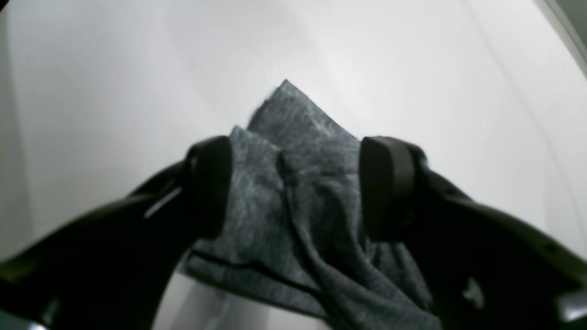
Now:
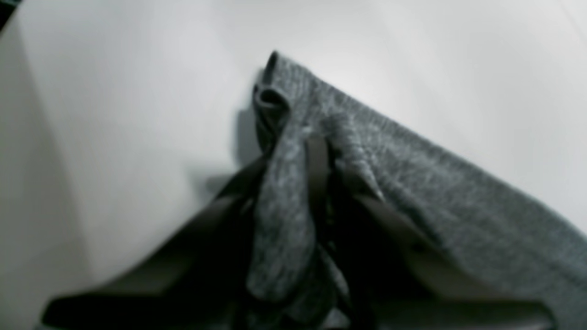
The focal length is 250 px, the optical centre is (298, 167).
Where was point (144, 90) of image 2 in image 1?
[94, 68]
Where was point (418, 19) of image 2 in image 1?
[349, 39]
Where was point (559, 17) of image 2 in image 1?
[472, 52]
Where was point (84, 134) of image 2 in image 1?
[33, 101]
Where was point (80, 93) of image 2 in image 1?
[33, 64]
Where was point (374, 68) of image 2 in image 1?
[307, 75]
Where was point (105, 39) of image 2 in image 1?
[63, 21]
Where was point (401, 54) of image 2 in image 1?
[332, 66]
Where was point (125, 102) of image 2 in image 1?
[75, 77]
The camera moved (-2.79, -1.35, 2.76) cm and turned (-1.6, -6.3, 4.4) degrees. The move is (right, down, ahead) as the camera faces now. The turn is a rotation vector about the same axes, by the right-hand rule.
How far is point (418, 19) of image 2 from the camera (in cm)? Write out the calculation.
In image 1: (349, 39)
Lens distortion: small
Without the rotation = (349, 39) rotated by (1.6, 6.3, -4.4) degrees = (369, 22)
Shift in x = 369 - 418 = -49 px
Pixels from centre = 369 - 298 = 71 px
Depth = (focal length * move right - pixels from centre * move ahead) / shift = (250 * (-2.79) - 71 * 2.76) / (-49) = (-697.5 - 195.96) / (-49) = -893.46 / (-49) = 18.2 cm
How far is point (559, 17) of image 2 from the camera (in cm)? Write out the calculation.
In image 1: (472, 52)
Lens distortion: too large to triangulate
Depth ≈ 22.5 cm
